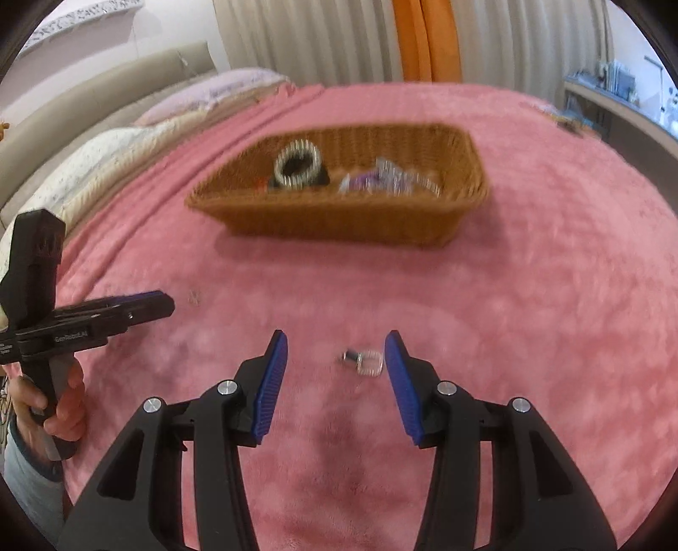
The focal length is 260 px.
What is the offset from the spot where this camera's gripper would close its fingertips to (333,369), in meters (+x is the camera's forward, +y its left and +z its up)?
(0.024, 0.004, -0.021)

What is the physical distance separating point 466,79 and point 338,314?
2.01 metres

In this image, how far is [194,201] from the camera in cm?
22.8

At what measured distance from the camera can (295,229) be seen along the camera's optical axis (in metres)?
0.23

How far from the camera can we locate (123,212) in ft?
1.38

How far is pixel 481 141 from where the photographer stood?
14.08 inches

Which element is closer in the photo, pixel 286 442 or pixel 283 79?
pixel 286 442

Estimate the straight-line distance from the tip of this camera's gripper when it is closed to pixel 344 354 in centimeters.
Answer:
3.1

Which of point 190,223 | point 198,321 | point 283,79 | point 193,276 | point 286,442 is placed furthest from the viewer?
point 283,79

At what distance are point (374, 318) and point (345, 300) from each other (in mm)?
27

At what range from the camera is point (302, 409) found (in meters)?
0.14

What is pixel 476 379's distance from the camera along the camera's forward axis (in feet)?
0.42

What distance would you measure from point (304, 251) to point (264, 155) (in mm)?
198

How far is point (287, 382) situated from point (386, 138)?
11.32 inches

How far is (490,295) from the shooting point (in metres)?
0.17

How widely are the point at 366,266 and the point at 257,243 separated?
0.12m

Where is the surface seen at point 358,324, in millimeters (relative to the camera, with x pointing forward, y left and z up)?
(171, -14, -33)

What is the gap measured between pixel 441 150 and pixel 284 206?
0.20 m

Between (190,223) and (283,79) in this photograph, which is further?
(283,79)

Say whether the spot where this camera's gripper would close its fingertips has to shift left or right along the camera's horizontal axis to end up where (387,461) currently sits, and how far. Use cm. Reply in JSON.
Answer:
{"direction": "right", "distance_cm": 2.4}

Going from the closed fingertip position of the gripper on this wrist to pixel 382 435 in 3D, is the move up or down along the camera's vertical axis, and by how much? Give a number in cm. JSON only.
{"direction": "down", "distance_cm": 4.9}

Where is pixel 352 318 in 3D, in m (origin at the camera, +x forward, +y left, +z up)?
(0.176, -0.010, -0.030)

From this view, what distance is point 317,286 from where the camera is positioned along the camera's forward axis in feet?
0.66

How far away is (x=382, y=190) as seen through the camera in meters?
0.23

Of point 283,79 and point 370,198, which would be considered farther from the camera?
point 283,79

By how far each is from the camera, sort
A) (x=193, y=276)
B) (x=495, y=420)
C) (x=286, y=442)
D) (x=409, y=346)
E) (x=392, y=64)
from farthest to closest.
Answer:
(x=392, y=64)
(x=193, y=276)
(x=409, y=346)
(x=286, y=442)
(x=495, y=420)

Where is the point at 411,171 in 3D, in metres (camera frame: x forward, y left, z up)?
(0.287, -0.088, 0.124)
